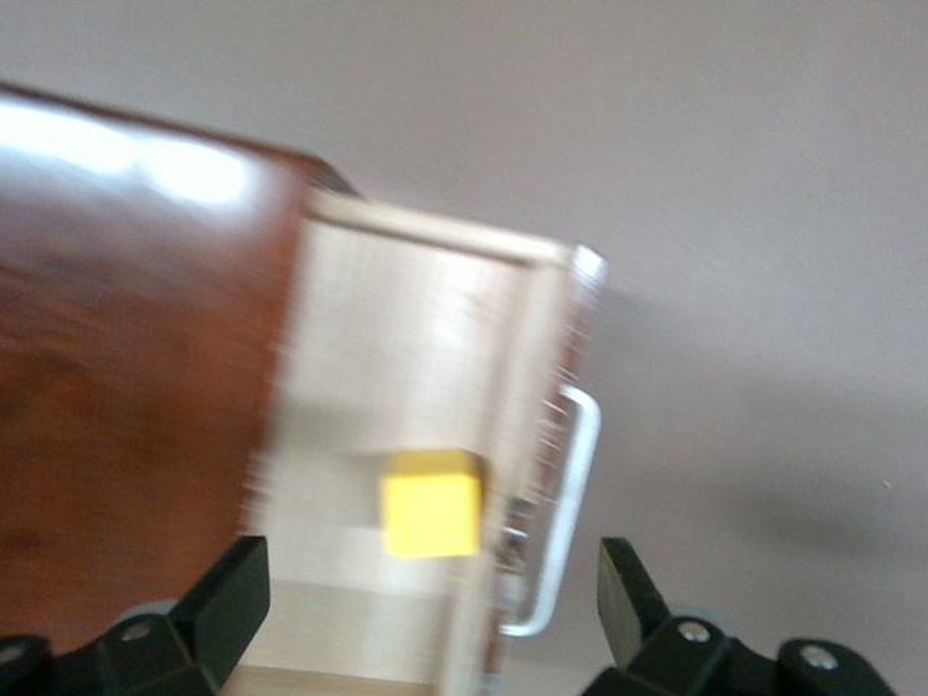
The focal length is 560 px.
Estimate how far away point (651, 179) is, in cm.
46.7
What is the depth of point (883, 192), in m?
0.48
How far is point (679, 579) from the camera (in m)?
0.52
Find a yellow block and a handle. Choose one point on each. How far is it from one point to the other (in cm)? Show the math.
Yellow block: at (429, 486), depth ≈ 30.1 cm
Handle: at (587, 419), depth ≈ 49.4 cm
Difference across the image ≈ 12.6 cm
Depth difference = 49.4 - 30.1 = 19.3 cm
Total distance = sqrt(difference across the image^2 + depth difference^2) = sqrt(12.6^2 + 19.3^2) = 23.0 cm
